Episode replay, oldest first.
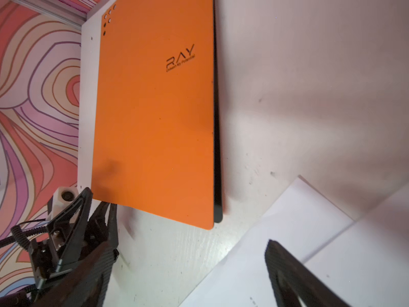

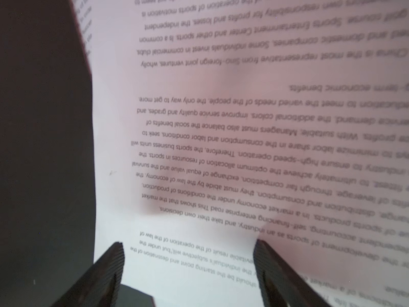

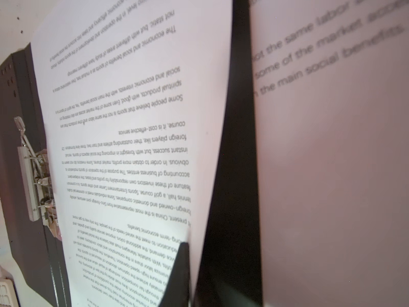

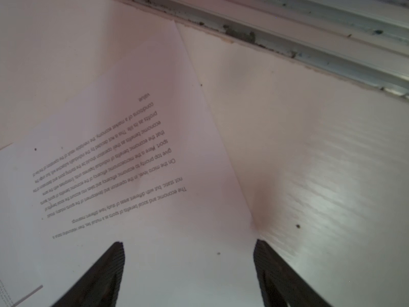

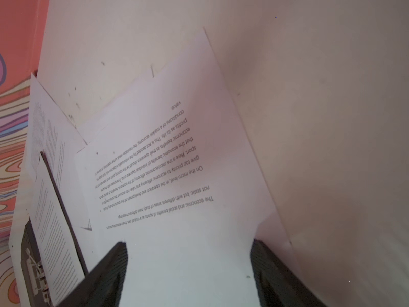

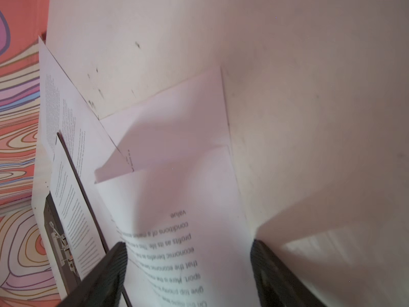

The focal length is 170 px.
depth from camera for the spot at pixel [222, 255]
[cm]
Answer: Approx. 11.4 cm
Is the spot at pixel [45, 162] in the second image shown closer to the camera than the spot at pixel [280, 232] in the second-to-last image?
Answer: No
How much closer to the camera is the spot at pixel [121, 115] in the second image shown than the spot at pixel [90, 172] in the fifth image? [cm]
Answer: 8.8 cm
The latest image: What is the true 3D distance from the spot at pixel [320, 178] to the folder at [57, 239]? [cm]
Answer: Approx. 51.1 cm
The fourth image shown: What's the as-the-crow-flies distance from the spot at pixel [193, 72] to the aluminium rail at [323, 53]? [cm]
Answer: Approx. 7.1 cm
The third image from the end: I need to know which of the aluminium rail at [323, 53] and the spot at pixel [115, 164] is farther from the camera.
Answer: The spot at pixel [115, 164]
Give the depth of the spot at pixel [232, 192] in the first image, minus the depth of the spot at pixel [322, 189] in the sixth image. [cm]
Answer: 8.3 cm
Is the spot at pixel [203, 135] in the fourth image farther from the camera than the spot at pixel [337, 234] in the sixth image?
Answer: Yes
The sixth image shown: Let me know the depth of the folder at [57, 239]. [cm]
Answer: Approx. 36.1 cm
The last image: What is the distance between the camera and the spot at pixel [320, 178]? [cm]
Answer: Approx. 7.6 cm
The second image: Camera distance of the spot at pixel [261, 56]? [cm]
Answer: Approx. 8.8 cm
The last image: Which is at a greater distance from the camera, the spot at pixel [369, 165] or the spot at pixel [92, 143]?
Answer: The spot at pixel [92, 143]
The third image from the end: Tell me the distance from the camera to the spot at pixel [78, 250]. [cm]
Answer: Approx. 14.2 cm
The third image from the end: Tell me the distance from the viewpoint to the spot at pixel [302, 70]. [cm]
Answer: Approx. 9.7 cm
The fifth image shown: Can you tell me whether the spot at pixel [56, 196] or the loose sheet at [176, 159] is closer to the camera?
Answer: The loose sheet at [176, 159]
